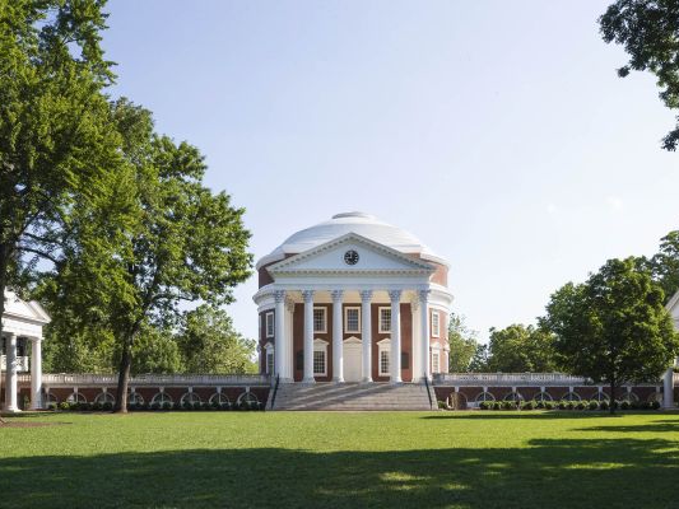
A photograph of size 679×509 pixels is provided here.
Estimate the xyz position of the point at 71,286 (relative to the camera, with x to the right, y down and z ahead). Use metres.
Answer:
(-10.63, 1.29, 35.07)

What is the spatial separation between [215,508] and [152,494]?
5.34 ft

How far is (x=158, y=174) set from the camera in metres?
49.7

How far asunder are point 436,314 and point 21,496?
2552 inches

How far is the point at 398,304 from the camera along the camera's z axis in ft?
221

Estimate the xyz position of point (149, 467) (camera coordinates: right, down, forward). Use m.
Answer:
(-3.61, 4.06, 16.79)

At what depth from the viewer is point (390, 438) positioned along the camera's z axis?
2506 cm

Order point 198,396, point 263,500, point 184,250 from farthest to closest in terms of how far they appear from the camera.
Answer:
point 198,396
point 184,250
point 263,500

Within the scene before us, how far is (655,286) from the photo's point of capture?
4939 centimetres

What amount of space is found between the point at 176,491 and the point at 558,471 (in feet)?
23.0

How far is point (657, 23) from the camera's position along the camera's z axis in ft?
66.8

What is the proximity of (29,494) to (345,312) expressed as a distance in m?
60.2

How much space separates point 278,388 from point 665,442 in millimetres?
43385

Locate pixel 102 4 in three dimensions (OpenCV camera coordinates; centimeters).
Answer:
(-922, -974, 3433)

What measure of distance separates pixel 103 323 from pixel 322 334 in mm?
28548

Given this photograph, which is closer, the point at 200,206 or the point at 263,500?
the point at 263,500

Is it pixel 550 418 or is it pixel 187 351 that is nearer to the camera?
pixel 550 418

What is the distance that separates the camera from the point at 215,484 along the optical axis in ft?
47.3

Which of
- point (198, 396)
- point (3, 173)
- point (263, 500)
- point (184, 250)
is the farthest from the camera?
point (198, 396)

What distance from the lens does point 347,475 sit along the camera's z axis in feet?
50.8

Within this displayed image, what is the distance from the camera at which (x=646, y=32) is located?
20.5 meters

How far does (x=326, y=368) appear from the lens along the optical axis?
73212 millimetres

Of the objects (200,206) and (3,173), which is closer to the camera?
(3,173)
